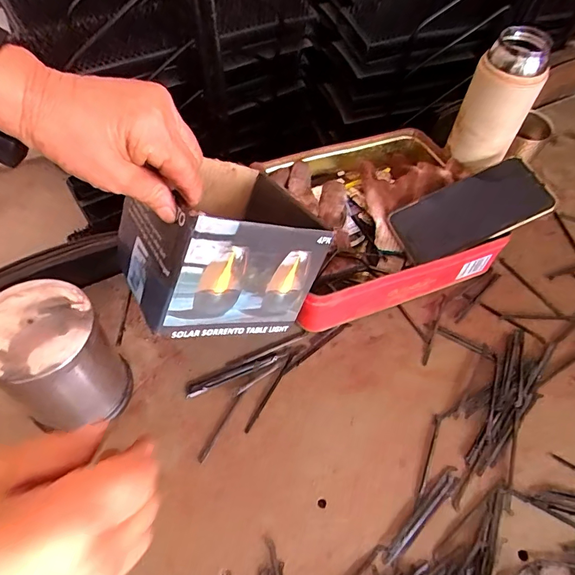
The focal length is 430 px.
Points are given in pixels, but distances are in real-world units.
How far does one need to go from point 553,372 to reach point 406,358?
13.5 cm

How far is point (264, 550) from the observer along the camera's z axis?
31.2 centimetres

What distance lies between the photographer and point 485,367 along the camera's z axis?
0.41 meters

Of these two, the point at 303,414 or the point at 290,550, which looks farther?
the point at 303,414

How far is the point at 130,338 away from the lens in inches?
16.12

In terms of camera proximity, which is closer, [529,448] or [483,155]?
[529,448]

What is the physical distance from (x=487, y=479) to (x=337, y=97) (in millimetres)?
961

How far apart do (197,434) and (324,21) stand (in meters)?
1.06

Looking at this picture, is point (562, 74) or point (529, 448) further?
point (562, 74)

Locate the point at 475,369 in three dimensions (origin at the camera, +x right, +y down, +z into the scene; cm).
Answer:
(17.8, 7.8, 41.0)

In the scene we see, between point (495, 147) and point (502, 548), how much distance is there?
0.37 meters

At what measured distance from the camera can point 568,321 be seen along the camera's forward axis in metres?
0.44

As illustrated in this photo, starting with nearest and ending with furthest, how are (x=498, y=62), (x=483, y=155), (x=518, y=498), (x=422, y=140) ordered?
(x=518, y=498), (x=498, y=62), (x=483, y=155), (x=422, y=140)

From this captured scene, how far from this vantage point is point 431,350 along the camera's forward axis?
420 millimetres

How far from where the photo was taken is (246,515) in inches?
12.61

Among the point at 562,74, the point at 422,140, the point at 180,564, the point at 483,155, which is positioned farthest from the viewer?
the point at 562,74

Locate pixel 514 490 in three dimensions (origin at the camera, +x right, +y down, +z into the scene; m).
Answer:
(0.182, 0.163, 0.348)

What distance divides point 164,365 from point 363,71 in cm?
80.0

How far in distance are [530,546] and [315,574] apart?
164 mm

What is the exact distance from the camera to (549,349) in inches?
16.58

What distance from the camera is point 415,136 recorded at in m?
0.53

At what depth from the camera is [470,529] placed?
33.1 centimetres

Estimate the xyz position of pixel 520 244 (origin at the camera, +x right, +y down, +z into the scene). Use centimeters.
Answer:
(26.9, -4.9, 50.2)
